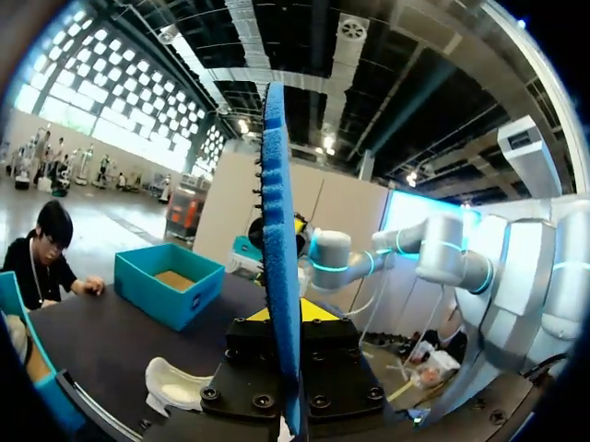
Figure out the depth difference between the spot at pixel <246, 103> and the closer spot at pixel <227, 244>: 4.1 m
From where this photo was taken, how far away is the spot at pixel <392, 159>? 6.3 m
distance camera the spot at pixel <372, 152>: 6.2 m
